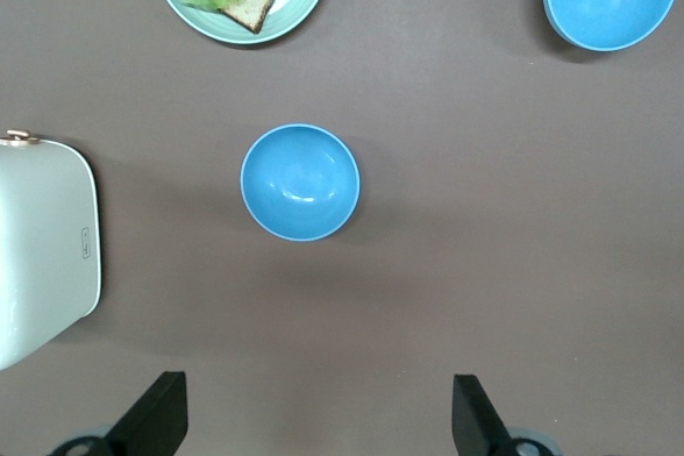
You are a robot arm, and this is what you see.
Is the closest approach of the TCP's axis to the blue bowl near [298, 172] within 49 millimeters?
No
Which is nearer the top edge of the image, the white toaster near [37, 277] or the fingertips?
The white toaster near [37, 277] is nearer the top of the image than the fingertips.
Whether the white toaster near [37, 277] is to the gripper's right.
No
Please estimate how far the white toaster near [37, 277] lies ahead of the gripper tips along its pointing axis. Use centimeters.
Around 29.6 centimeters forward.
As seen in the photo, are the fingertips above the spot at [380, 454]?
Yes.
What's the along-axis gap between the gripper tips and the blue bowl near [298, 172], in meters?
Estimated 0.400 meters.
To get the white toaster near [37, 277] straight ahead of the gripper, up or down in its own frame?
Shift down.
